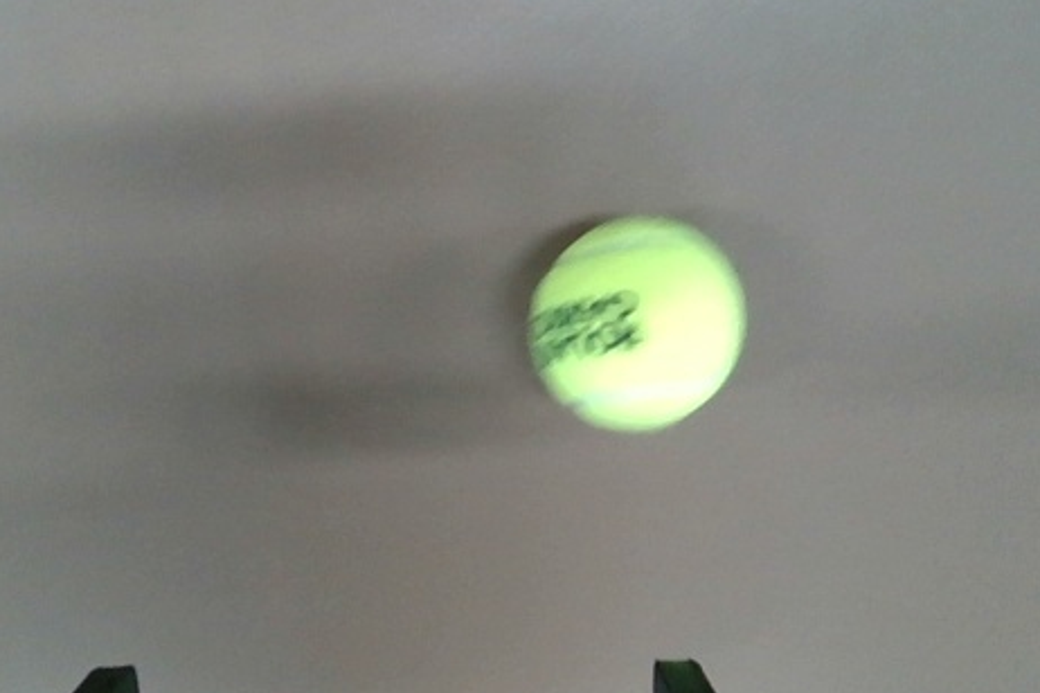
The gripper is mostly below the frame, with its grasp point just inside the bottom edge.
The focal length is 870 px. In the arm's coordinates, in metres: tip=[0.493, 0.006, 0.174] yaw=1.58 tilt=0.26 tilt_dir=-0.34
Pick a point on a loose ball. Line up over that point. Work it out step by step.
Loose ball: at (638, 325)
Where the gripper would land: (463, 355)
Gap right in the picture ≈ 0.056 m
Gap up in the picture ≈ 0.030 m
Picture right, in the arm's axes = (cos(yaw), sin(yaw)) = (cos(1.58), sin(1.58)) = (-0.009, 1.000)
Picture up, in the arm's axes = (-sin(yaw), cos(yaw)) = (-1.000, -0.009)
Move = gap right * picture right + gap up * picture up = 0.056 * (-0.009, 1.000) + 0.030 * (-1.000, -0.009) = (-0.031, 0.056) m
Target = tip + move = (0.493, 0.006) + (-0.031, 0.056) = (0.462, 0.062) m
Distance to move = sqrt((-0.031)^2 + 0.056^2) = 0.064 m
Lined up before the move (within 0.02 m)? 0.064 >= 0.02, so no
